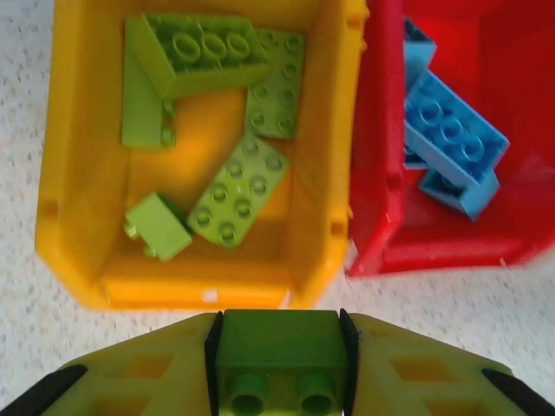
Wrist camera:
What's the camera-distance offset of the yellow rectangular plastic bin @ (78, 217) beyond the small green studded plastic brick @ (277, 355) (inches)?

Around 2.2 inches

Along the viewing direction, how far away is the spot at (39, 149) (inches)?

Around 7.6 inches

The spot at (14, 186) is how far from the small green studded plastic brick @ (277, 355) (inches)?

Around 7.7 inches

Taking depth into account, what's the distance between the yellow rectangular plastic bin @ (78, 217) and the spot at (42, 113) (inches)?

Around 3.8 inches

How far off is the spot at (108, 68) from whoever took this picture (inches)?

Around 5.9 inches

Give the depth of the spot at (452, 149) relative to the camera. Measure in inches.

Around 7.4 inches

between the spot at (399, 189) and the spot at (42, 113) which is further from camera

The spot at (42, 113)

